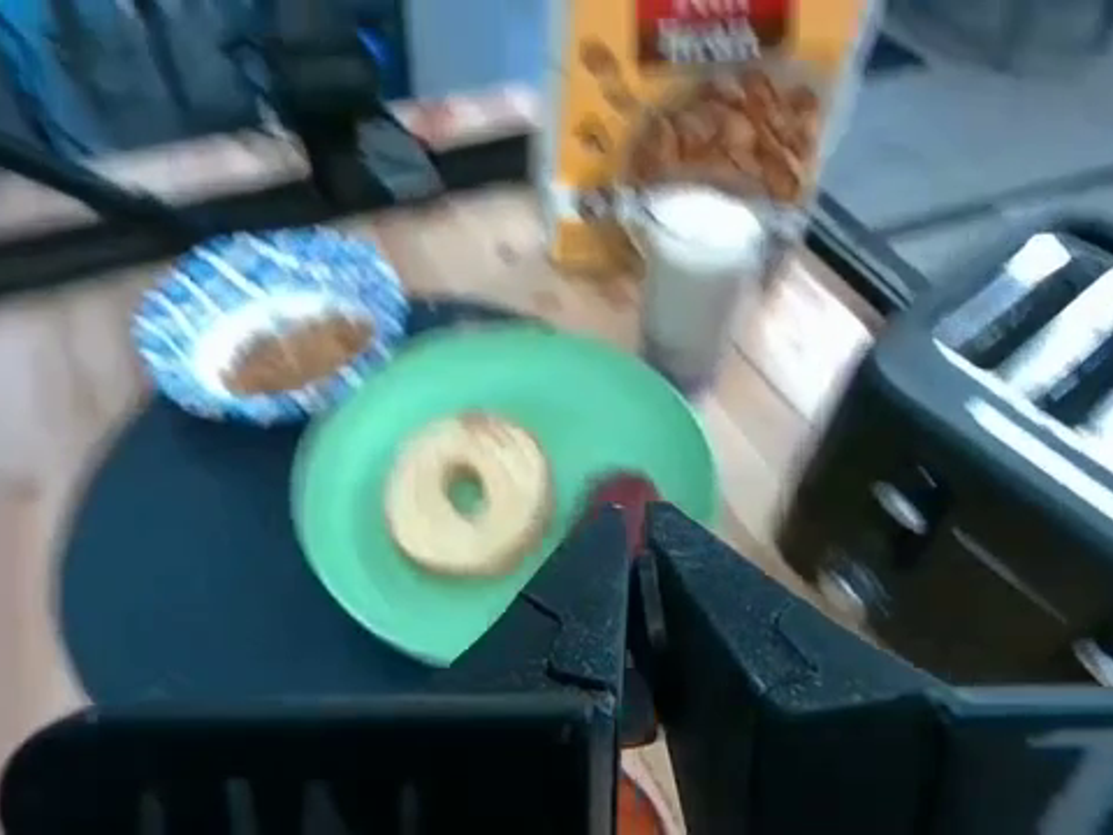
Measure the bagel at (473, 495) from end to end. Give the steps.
Physical size ~ 10.0 cm
Endpoints: (386, 495), (550, 495)
Apparent size = 550 - 386 = 164 px
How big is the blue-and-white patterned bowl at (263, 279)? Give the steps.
Physical size ~ 18.0 cm
Endpoints: (135, 337), (404, 317)
Apparent size = sqrt((404 - 135)**2 + (337 - 317)**2) = 270 px
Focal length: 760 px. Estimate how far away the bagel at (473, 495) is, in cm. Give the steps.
Distance from the camera = focal length * physical size / apparent size = 760 * 10.0 / 164 = 46.3 cm
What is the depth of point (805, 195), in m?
0.610
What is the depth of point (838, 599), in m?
0.425
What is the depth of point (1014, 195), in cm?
230.6
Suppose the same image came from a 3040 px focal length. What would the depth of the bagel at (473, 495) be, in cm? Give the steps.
Distance from the camera = focal length * physical size / apparent size = 3040 * 10.0 / 164 = 185.4 cm
